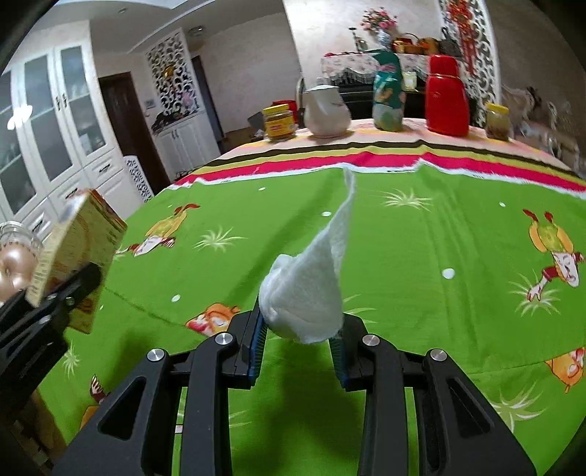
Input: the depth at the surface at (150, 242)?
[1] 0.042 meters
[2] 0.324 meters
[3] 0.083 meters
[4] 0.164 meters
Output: [2]
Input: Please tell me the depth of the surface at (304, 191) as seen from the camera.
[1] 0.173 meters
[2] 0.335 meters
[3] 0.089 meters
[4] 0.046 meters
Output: [2]
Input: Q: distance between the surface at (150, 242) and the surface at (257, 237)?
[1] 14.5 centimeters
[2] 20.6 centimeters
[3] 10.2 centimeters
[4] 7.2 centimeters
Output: [2]
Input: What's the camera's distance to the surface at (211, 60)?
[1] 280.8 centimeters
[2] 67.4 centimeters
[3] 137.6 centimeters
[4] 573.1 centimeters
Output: [1]
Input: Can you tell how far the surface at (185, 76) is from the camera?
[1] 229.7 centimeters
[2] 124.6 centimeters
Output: [1]
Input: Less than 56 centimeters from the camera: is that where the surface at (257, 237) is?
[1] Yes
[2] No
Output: [1]
